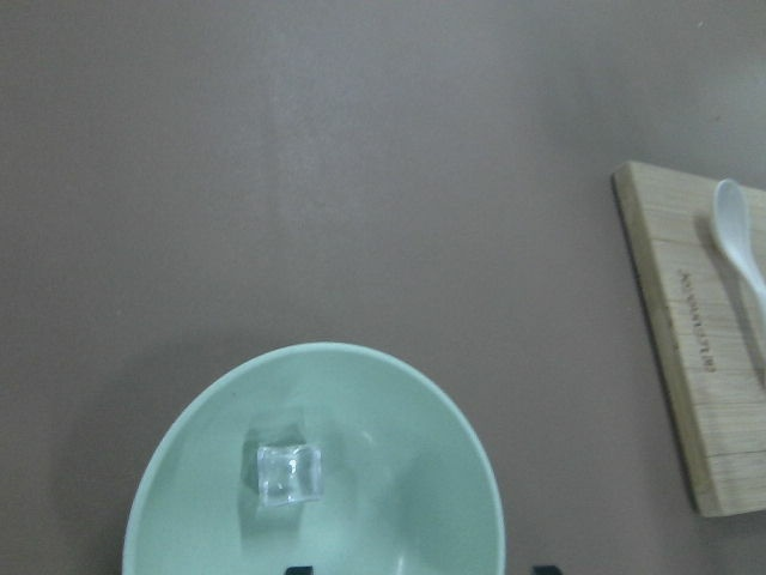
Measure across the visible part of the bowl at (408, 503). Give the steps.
Actual size ≈ 12.3 cm
Opposite edges: (152, 458), (487, 458)
Apparent size = 487 − 152 = 335 px
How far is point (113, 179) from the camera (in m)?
0.258
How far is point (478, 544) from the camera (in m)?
0.219
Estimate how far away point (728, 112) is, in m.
0.524
